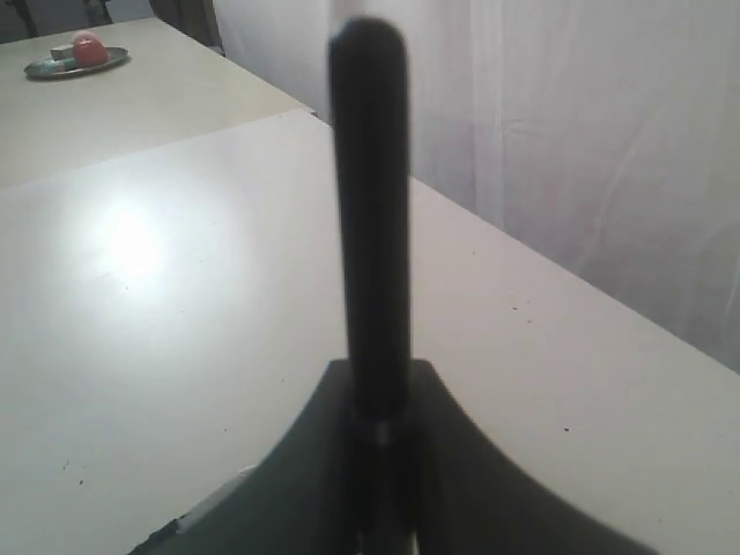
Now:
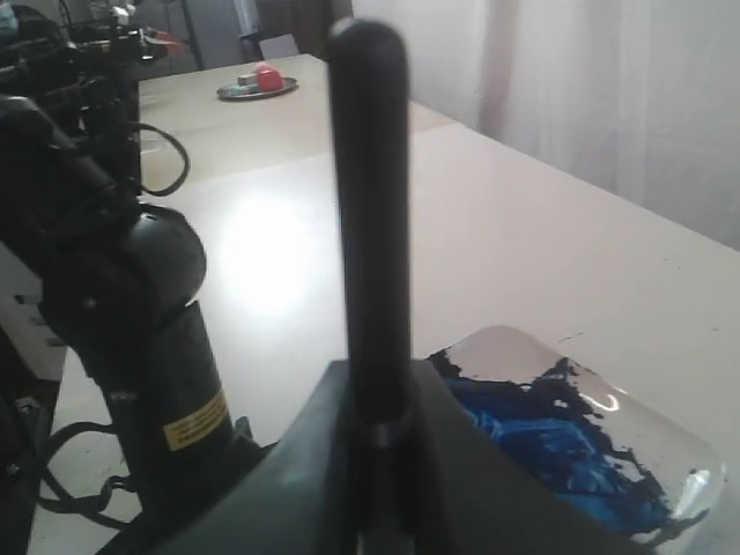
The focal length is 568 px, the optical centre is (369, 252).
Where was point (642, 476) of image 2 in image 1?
out of view
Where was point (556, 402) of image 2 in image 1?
out of view
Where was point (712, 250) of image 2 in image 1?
[577, 285]
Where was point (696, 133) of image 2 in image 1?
[557, 128]
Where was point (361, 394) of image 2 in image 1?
on the gripper
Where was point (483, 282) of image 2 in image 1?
[287, 357]
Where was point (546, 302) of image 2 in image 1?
hidden
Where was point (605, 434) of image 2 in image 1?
out of view
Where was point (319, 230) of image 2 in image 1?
[87, 276]
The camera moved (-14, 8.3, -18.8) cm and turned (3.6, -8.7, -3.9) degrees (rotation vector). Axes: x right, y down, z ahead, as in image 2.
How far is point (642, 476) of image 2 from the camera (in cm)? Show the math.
Same point in image 1: out of view, so can't triangulate
Depth ≈ 41.0 cm
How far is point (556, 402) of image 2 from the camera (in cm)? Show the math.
Same point in image 1: out of view, so can't triangulate
Depth ≈ 48.4 cm
